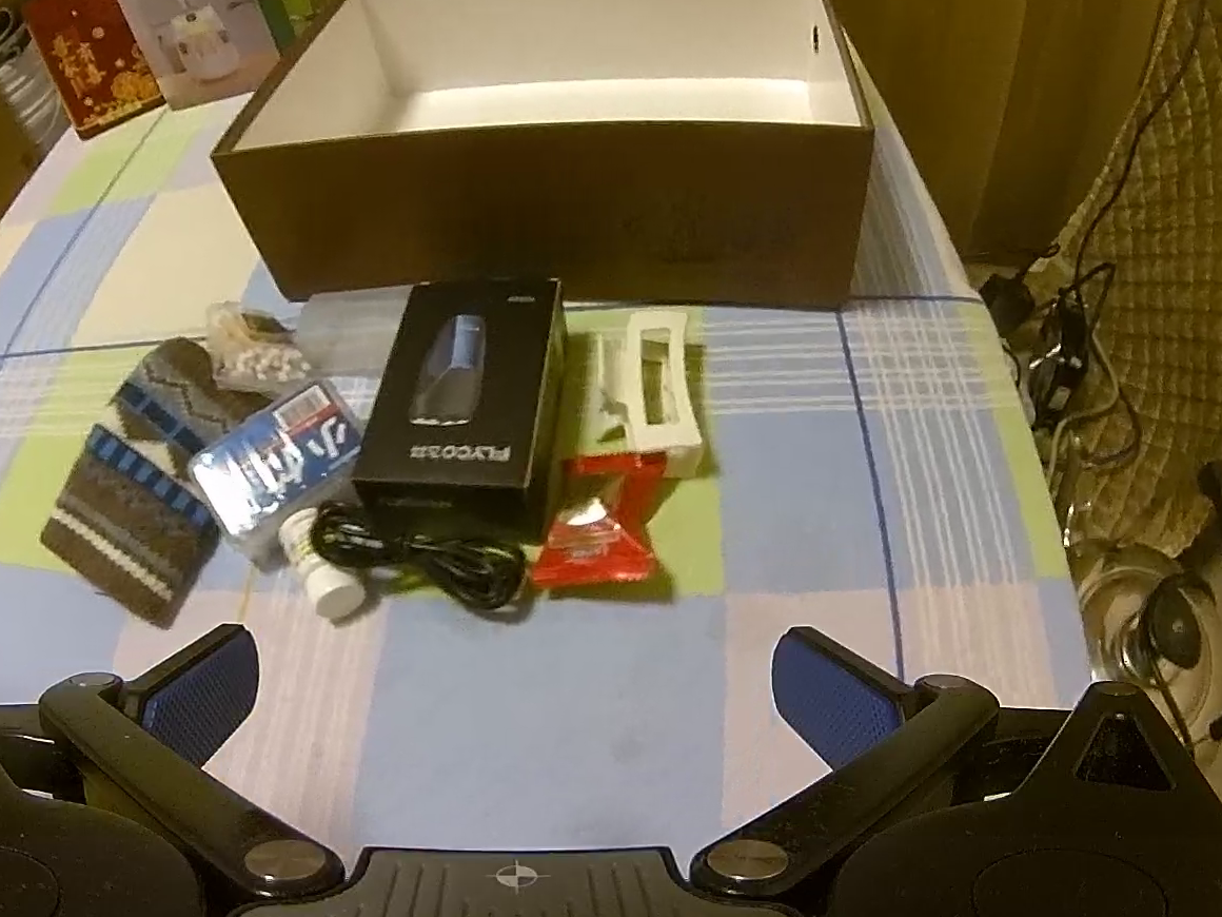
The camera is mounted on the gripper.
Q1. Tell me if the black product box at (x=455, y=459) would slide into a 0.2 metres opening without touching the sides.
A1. Yes.

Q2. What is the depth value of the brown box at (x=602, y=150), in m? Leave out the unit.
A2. 0.345

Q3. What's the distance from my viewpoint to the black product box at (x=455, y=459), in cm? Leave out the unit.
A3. 33.7

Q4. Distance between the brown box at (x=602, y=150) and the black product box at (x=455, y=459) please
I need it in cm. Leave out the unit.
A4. 15.7

